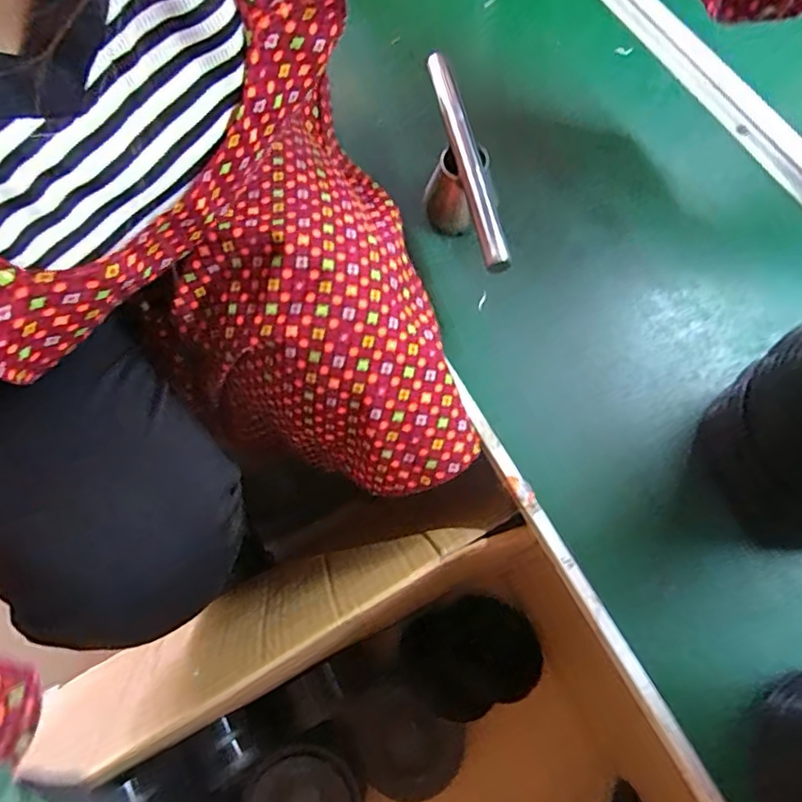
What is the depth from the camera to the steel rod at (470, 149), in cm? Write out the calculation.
Edges: (436, 51), (499, 272)
Real size parallel to the image plane: about 17.3 cm
Size in pixels = sqrt((499 - 436)^2 + (272 - 51)^2) = 230 px
Focal length: about 570 px
Depth = focal length * real size / size in pixels = 570 * 17.3 / 230 = 42.9 cm
